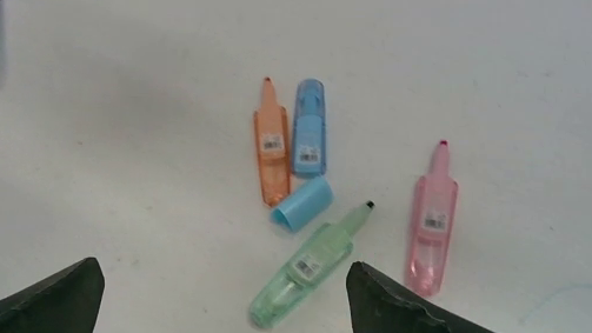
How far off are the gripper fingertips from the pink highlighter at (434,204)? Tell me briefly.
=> 215 mm from the fingertips.
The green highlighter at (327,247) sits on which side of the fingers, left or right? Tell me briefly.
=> Right, I think.
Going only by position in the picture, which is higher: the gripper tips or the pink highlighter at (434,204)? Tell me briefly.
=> The pink highlighter at (434,204) is higher in the picture.
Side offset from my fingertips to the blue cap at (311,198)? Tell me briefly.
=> Approximately 54 mm to the right.
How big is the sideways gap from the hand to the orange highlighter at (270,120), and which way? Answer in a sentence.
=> I'd say 26 mm to the right.
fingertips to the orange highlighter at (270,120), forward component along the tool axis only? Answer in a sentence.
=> That'd be 207 mm.
